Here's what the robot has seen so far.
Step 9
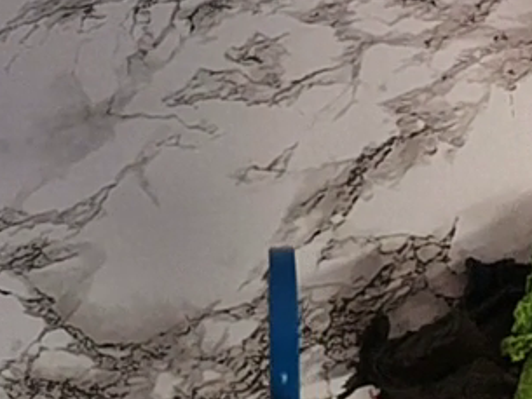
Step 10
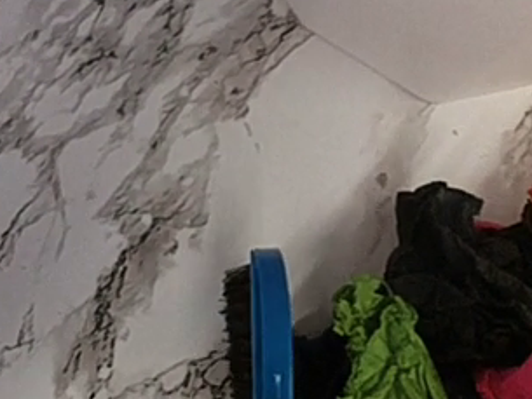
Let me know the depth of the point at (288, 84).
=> 231 mm
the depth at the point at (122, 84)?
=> 243 mm
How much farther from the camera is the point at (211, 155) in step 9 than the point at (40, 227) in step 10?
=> 58 mm
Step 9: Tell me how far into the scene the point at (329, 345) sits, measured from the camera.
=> 279 mm
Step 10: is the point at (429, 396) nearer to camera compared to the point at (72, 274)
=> yes
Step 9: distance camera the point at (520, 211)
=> 286 mm
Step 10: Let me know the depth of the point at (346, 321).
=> 179 mm
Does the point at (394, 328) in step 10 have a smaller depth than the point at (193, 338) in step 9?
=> yes
